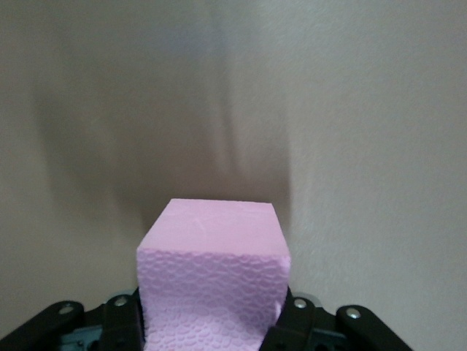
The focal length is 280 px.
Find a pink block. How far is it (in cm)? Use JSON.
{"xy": [214, 257], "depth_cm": 10.5}
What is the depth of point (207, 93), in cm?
16.1
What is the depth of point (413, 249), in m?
0.174
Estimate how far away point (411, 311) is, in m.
0.181
